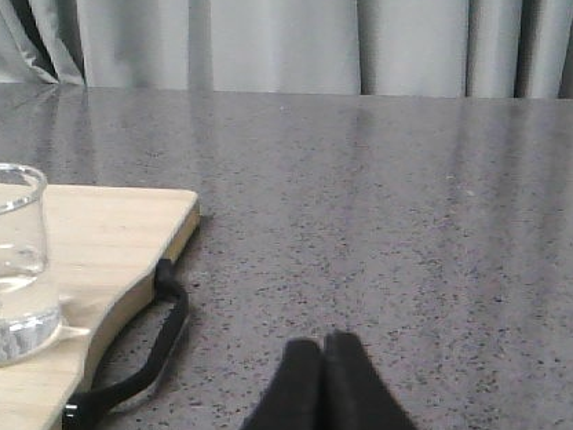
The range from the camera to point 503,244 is 38cm.
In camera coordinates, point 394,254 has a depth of 37cm.
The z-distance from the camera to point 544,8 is 67cm.
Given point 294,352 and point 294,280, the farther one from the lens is point 294,280.
